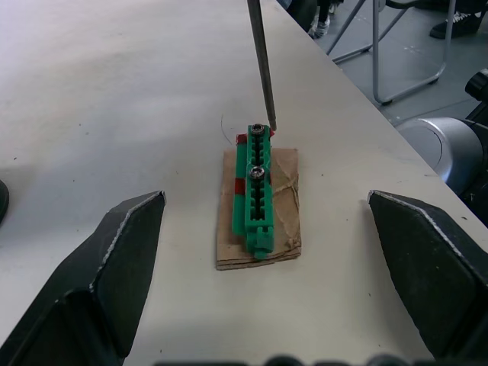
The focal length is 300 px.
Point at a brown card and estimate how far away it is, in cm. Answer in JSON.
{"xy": [232, 257], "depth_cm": 9.5}
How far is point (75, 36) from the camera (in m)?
0.223
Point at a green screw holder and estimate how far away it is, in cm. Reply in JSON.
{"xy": [253, 223], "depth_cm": 9.1}
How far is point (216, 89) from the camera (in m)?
0.160
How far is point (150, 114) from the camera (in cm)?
15.1
